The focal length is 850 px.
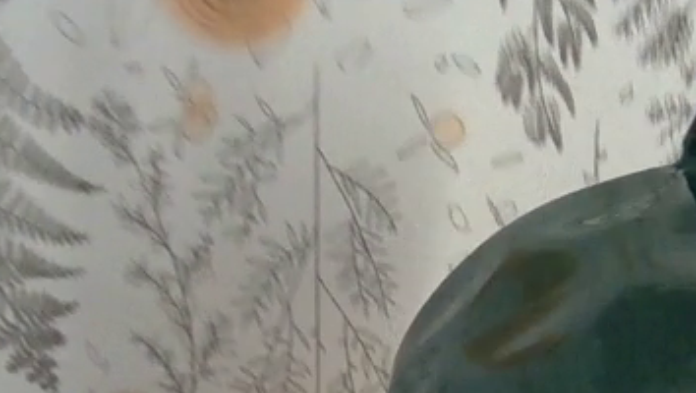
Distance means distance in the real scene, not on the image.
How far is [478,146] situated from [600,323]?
173 mm

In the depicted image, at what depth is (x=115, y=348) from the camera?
0.291 metres

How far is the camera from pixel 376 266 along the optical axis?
0.854 feet

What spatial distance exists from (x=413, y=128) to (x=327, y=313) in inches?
2.54

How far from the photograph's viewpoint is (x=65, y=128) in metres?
0.277

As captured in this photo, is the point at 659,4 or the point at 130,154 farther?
the point at 130,154

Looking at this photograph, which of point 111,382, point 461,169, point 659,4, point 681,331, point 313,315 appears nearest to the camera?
point 681,331

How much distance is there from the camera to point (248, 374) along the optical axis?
0.917 feet

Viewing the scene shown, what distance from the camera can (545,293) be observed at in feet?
0.273

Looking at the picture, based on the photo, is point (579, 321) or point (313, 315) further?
point (313, 315)

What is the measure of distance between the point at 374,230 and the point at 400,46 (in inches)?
2.13

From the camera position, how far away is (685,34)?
0.226 m

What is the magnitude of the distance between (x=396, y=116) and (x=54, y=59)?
11.1 cm

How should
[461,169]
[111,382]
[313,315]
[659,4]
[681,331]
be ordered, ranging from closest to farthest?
[681,331], [659,4], [461,169], [313,315], [111,382]

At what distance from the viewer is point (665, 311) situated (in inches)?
2.88

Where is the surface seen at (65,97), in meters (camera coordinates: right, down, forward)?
(-0.090, -0.031, 0.275)

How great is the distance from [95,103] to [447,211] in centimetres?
11.6

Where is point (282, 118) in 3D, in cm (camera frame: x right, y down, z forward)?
(-2.0, -2.2, 25.8)

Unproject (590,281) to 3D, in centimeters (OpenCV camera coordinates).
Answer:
(2.3, 0.8, 8.1)

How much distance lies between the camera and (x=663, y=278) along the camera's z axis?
0.078 metres

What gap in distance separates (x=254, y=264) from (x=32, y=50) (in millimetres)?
97

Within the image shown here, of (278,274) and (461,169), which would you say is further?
(278,274)

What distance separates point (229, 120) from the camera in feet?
0.861
